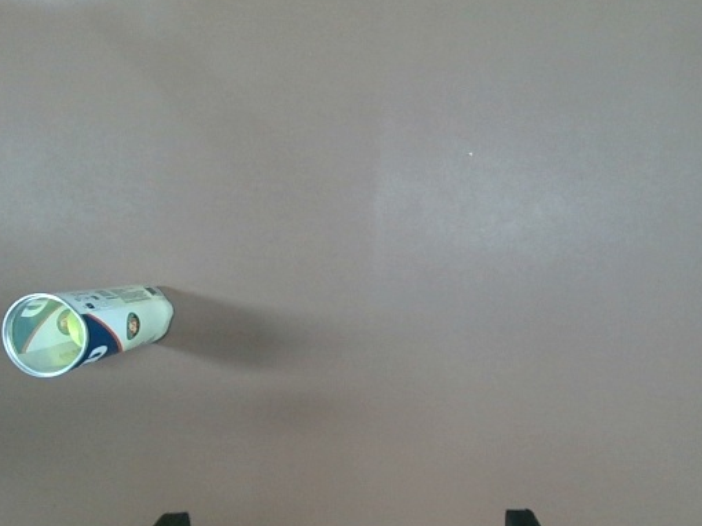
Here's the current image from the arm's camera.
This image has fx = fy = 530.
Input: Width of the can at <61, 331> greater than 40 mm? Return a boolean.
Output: True
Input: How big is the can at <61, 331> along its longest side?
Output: 0.179 m.
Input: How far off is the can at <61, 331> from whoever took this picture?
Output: 0.535 m.
